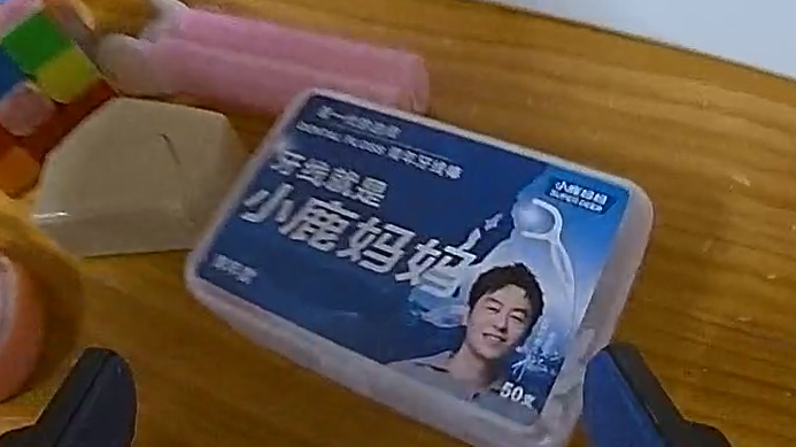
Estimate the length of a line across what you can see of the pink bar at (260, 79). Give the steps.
Actual span ≈ 2.6 cm
Edges: (253, 110), (274, 23)
Span in pixels = √((274 − 253)² + (110 − 23)²) = 89 px
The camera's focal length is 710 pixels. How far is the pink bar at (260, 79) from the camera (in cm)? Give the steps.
Distance = focal length × actual span / span in pixels = 710 × 2.6 / 89 = 20.7 cm
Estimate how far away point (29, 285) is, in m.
0.192
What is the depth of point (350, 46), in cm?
19.1
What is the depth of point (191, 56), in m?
0.205
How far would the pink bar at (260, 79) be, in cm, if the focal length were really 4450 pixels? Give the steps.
Distance = focal length × actual span / span in pixels = 4450 × 2.6 / 89 = 130.0 cm
